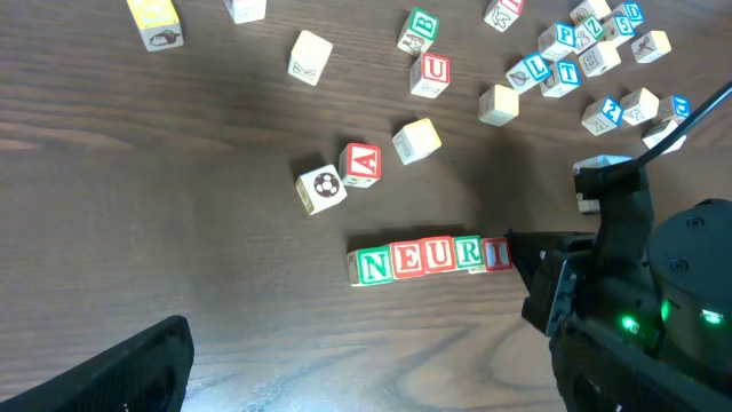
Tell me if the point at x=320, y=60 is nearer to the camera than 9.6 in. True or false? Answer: False
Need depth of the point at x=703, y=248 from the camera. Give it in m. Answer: 0.177
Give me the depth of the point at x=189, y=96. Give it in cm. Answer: 31.2
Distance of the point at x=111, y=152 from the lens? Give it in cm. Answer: 28.4
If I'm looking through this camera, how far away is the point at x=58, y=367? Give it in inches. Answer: 9.7
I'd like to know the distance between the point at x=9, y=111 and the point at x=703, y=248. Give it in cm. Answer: 44.2
